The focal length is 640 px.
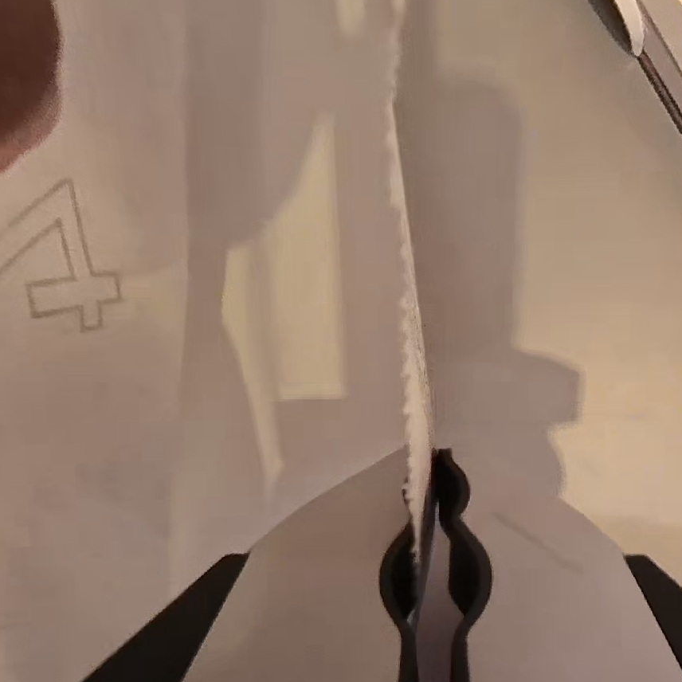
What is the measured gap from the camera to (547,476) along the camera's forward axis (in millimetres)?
217

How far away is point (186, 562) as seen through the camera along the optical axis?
246 millimetres

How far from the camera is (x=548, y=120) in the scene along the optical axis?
217 millimetres

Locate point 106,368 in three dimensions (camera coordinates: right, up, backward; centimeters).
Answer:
(-8.0, -1.4, -24.4)

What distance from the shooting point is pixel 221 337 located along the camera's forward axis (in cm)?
24.0

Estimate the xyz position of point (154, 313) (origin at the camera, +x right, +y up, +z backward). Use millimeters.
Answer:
(-61, 5, -241)

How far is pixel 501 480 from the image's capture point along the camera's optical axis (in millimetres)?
108

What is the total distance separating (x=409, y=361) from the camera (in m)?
0.20

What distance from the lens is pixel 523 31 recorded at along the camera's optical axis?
0.716 ft

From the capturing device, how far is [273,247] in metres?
0.24

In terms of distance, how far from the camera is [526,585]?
8.2 cm
